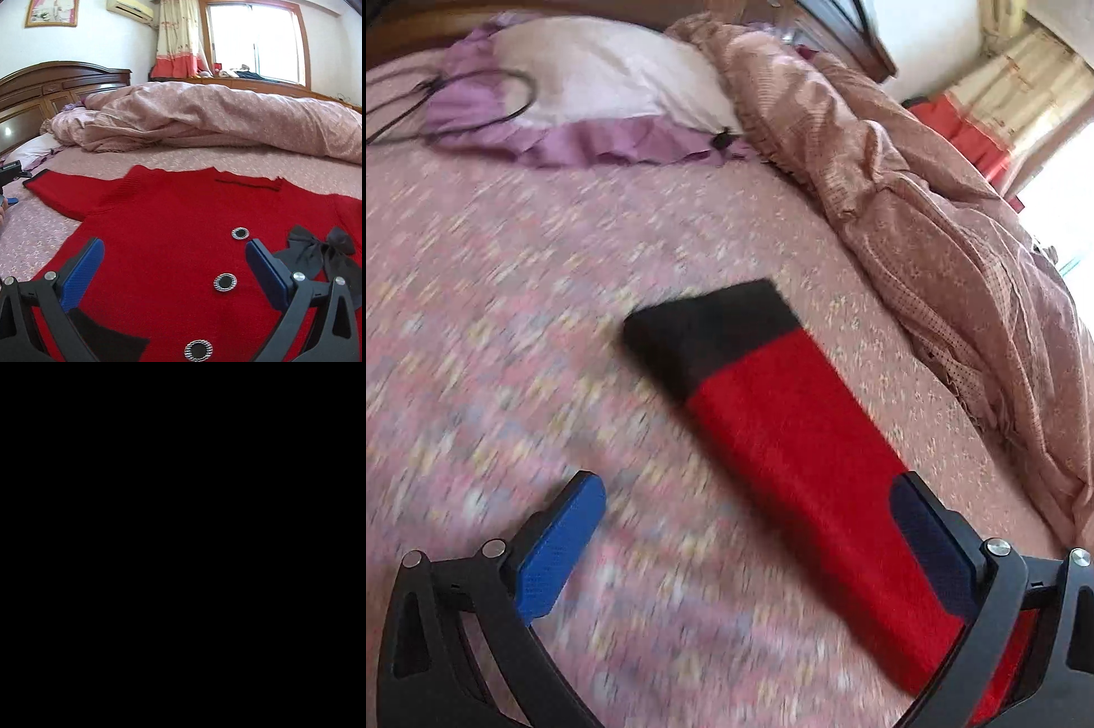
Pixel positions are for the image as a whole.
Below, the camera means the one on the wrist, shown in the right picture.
<question>What's the camera depth reading for the surface at [713, 107] (inches)? Just the number.</question>
<answer>12.1</answer>
<question>What's the camera depth reading for the surface at [938, 305] (inches)? Just the number.</question>
<answer>11.2</answer>
<question>Estimate the depth separation of the surface at [806, 94] relative to the surface at [582, 110]. (in inches) Just the number.</question>
<answer>5.5</answer>
<question>Estimate depth: the surface at [890, 114]. (in inches) Just the number.</question>
<answer>19.6</answer>
